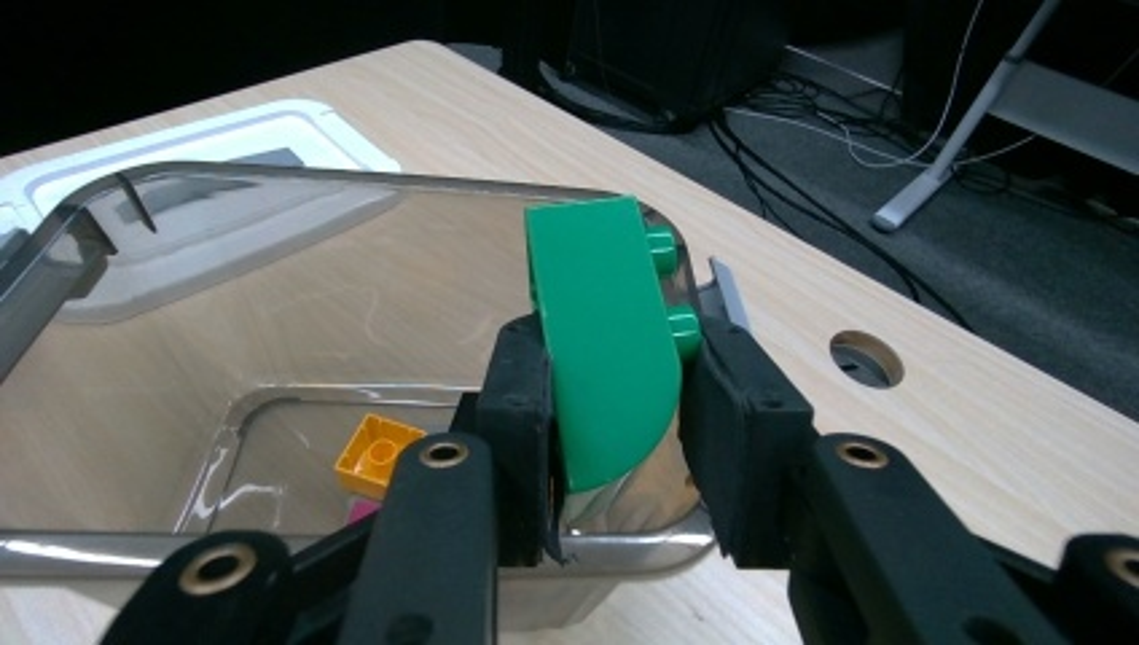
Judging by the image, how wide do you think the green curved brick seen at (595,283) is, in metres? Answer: 0.019 metres
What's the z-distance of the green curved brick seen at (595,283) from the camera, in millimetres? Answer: 93 millimetres
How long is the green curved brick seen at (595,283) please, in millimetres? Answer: 44 millimetres
